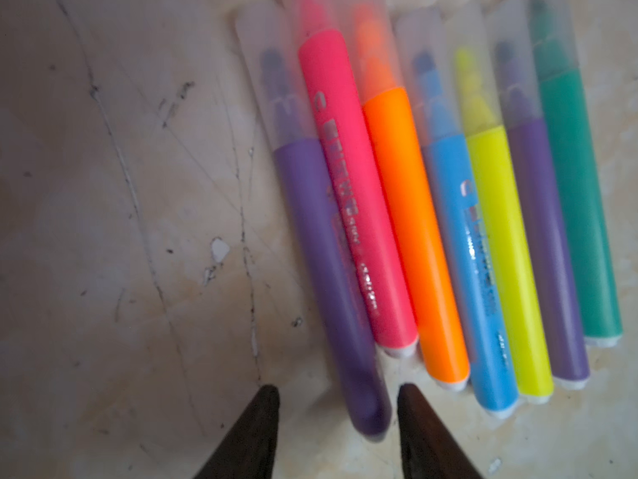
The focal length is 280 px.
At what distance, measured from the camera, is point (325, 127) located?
0.284 ft

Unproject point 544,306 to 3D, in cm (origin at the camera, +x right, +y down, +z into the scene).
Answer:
(8.3, 2.3, 9.9)

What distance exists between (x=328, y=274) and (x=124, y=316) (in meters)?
0.068

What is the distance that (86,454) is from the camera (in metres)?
0.099

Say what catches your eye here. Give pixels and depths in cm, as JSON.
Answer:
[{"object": "outermost purple pen", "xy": [322, 261], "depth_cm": 9.0}, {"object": "counter", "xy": [81, 210], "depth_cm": 9.1}]

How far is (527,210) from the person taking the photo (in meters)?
0.094

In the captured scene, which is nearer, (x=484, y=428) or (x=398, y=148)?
(x=398, y=148)

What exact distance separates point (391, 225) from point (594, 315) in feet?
0.284

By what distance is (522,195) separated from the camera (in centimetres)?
9.4

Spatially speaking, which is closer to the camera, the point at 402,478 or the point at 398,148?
the point at 398,148

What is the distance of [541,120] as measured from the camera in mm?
91

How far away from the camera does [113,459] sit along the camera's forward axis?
10.0 cm

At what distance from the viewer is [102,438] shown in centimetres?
9.9

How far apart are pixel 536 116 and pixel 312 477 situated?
5.77 inches

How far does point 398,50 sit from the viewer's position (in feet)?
0.313

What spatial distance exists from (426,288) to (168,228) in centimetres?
8.6

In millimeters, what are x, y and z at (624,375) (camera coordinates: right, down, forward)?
(140, 58, 121)
